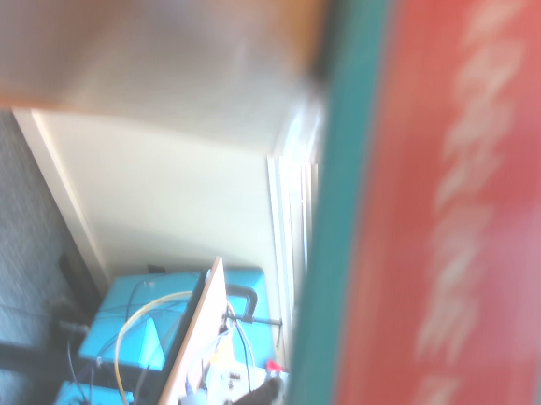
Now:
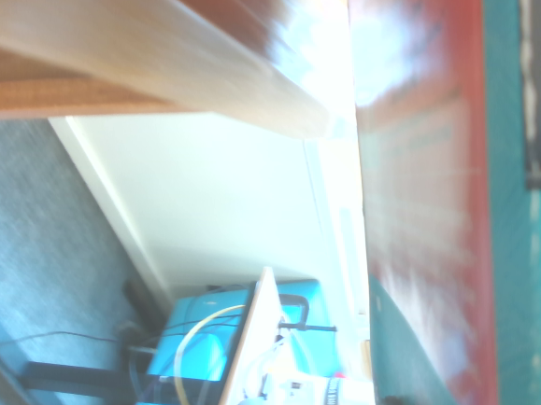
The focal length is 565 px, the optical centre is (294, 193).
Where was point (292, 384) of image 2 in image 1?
[231, 375]
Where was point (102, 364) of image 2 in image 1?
[30, 339]
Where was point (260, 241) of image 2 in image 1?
[208, 226]
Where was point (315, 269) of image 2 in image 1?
[260, 257]
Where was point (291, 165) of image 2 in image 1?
[247, 155]
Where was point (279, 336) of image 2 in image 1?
[224, 327]
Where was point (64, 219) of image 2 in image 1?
[4, 187]
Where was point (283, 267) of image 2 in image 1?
[229, 253]
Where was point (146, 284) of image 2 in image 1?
[84, 259]
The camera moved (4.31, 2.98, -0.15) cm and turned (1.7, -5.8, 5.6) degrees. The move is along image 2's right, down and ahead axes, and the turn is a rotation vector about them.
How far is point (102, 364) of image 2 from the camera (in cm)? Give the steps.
In image 1: (30, 339)
Lens distortion: small
With the camera's turn undone = (30, 339) rotated by (-1.7, 5.8, -5.6) degrees = (110, 373)
Shift in y = 373 - 364 = 9 px, too small to triangulate
Depth ~ 236.7 cm
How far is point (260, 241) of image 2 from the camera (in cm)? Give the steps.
In image 1: (208, 226)
Lens distortion: small
With the camera's turn undone = (208, 226) rotated by (-1.7, 5.8, -5.6) degrees = (270, 248)
Shift in x = 270 - 260 = 10 px
Pixels from centre = 270 - 294 = -24 px
Depth = (focal length * move right - pixels from centre * move ahead) / shift = (565 * 4.31 - (-24) * (-0.15)) / 10 = (2435.15 - 3.6) / 10 = 2431.55 / 10 = 243.2 cm
